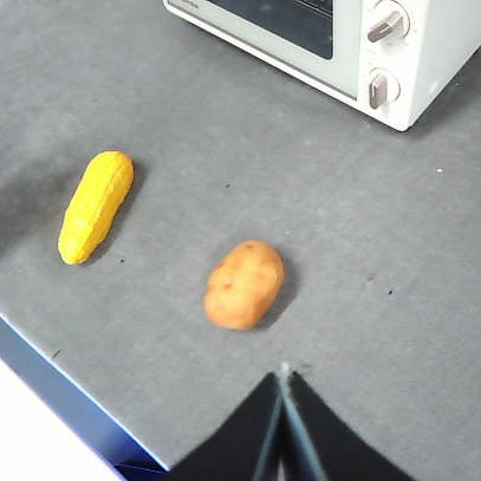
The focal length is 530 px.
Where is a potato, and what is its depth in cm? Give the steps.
Location: (242, 285)
Edge pixels: (219, 326), (268, 245)
Size in the image = √((268 − 219)² + (326 − 245)²) = 95 px
True size ≈ 8.8 cm
Depth = focal length × true size / size in the image = 530 × 8.8 / 95 = 49.1 cm
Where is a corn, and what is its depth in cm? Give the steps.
Location: (96, 205)
Edge pixels: (66, 262), (121, 152)
Size in the image = √((121 − 66)² + (262 − 152)²) = 123 px
True size ≈ 13.0 cm
Depth = focal length × true size / size in the image = 530 × 13.0 / 123 = 56.0 cm
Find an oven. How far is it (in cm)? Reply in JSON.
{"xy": [370, 40], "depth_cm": 47.3}
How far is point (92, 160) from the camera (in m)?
0.563
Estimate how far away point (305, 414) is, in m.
0.104
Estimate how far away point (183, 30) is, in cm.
69.1
